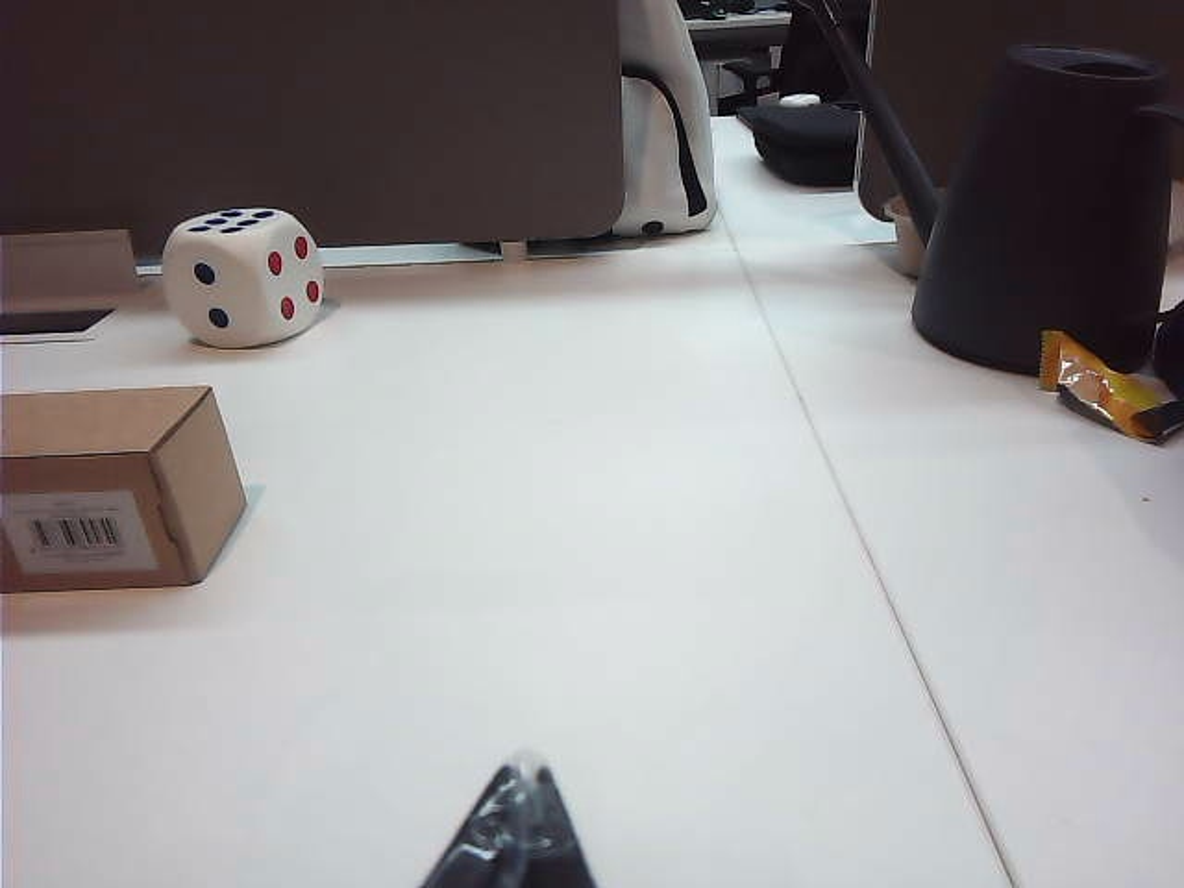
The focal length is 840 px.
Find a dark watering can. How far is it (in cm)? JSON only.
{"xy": [1055, 206], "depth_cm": 48.1}
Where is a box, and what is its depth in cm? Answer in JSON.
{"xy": [111, 485], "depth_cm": 34.7}
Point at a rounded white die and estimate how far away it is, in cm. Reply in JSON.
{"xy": [243, 276], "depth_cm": 57.9}
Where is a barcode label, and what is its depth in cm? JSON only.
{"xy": [80, 530], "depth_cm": 35.7}
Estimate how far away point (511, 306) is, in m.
0.664
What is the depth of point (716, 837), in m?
0.254
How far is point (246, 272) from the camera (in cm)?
57.8
